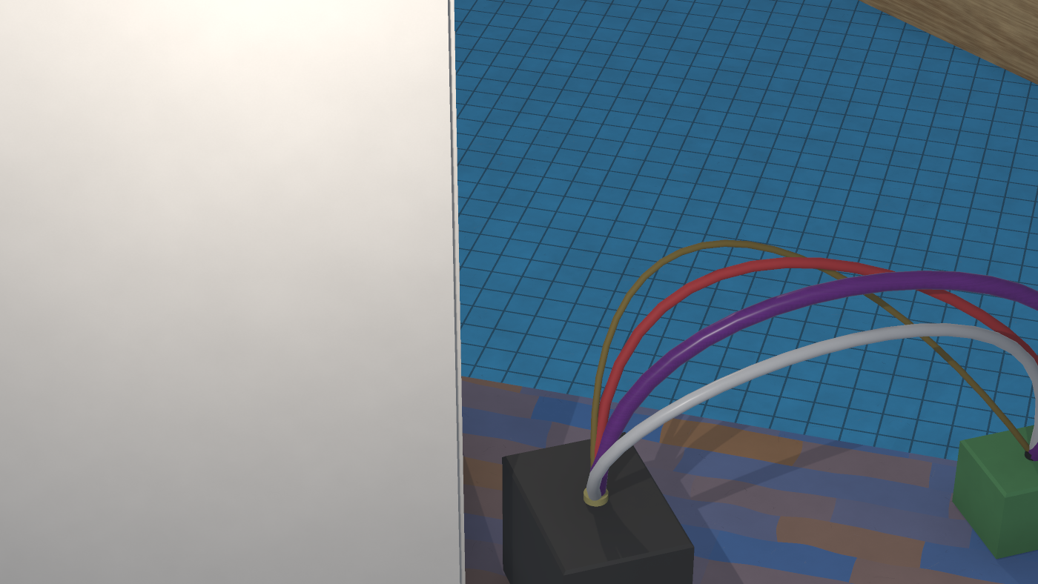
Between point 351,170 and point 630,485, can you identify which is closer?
point 351,170

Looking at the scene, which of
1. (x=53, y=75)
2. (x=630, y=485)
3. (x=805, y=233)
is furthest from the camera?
(x=805, y=233)

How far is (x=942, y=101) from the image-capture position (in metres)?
3.98

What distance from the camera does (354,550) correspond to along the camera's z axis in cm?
141.8

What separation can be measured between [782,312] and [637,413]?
12.27 inches

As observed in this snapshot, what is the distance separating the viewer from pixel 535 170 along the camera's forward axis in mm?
3798

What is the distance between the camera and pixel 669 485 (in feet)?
5.62

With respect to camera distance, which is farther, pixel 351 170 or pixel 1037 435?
pixel 1037 435

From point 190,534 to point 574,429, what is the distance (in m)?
0.44

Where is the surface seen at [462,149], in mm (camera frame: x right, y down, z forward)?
(-94, -235, 3853)

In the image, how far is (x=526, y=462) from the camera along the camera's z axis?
5.149 ft

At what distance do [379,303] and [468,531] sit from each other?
1.282 ft

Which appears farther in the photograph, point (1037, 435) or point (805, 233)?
point (805, 233)

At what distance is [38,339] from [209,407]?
0.347 feet

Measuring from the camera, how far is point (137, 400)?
1.35 metres

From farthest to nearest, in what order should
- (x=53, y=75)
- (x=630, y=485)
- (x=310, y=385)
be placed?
(x=630, y=485) → (x=310, y=385) → (x=53, y=75)

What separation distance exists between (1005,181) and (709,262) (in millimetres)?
548

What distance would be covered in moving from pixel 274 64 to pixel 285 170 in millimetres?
65

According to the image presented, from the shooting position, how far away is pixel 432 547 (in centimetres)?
142.1

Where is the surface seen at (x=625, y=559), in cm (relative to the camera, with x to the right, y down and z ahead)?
(6.8, 17.1, 148.7)

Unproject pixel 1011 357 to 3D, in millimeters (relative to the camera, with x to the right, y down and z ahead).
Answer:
(709, 94, 3360)

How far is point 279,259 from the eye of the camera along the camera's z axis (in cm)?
129.8

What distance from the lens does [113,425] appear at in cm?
135.4
